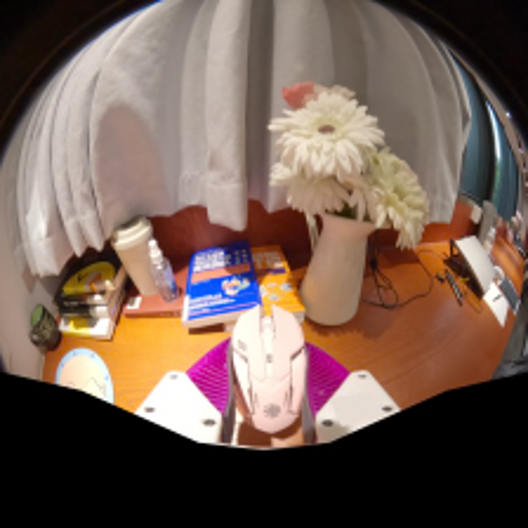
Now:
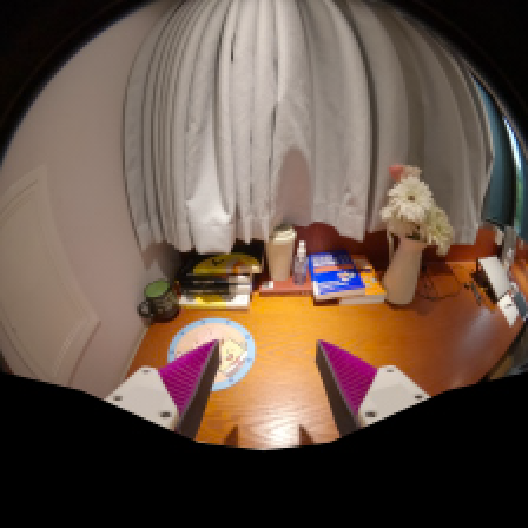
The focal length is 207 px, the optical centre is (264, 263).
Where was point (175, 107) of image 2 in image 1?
out of view
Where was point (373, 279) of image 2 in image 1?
[286, 286]
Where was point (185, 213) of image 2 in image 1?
[25, 230]
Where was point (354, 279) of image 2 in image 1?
[247, 290]
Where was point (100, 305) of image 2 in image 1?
out of view
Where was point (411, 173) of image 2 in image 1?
[327, 90]
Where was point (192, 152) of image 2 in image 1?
[28, 159]
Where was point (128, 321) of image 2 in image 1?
[25, 351]
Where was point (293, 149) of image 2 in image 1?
[114, 107]
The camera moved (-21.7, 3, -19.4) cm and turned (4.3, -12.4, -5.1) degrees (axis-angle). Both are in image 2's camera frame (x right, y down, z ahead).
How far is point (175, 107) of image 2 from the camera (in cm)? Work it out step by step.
Same point in image 1: out of view, so can't triangulate
Depth by eye ≈ 31.1 cm
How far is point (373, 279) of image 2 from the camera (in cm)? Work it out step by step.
Same point in image 1: (286, 286)
Lens distortion: too large to triangulate
Depth by eye ≈ 57.5 cm
